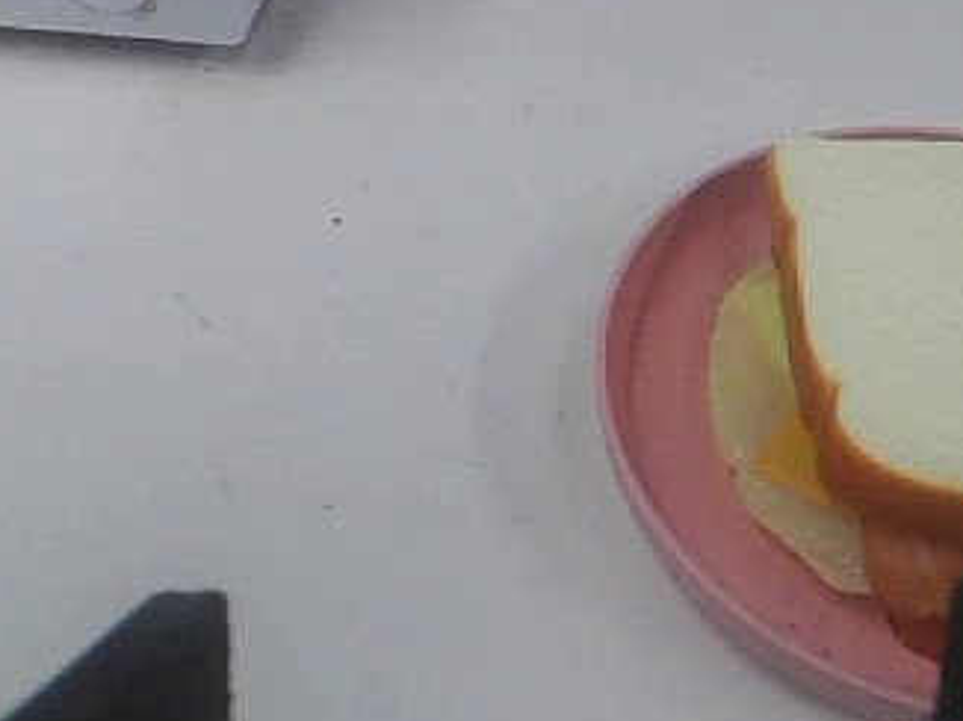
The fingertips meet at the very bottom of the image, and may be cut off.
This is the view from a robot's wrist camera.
The sandwich at (952,391) sits 15 inches from the camera.
The estimated depth of the round pink plate at (822,636) from the camera is 15 inches.
Compared with the fingertips, the round pink plate at (822,636) sits off to the side by 3 inches to the right.
From the hand's current position, the sandwich at (952,391) is to the right.
